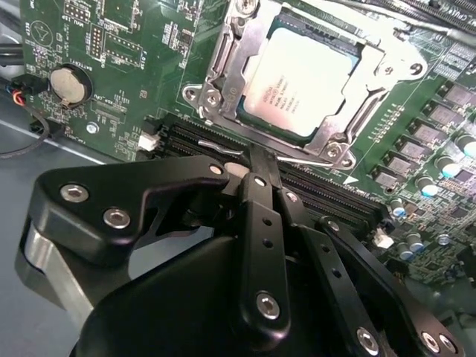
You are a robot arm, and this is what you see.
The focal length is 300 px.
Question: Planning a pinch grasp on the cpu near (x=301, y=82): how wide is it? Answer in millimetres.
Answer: About 44 millimetres, judging by the image.

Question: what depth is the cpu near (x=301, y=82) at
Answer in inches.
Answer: The cpu near (x=301, y=82) sits about 5.5 inches away.

